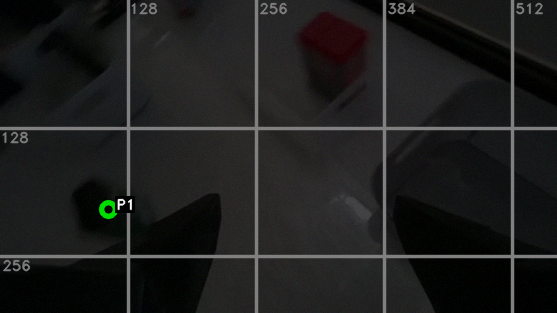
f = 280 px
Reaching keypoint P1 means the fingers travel 177 mm to the left, 84 mm down and 138 mm forward.
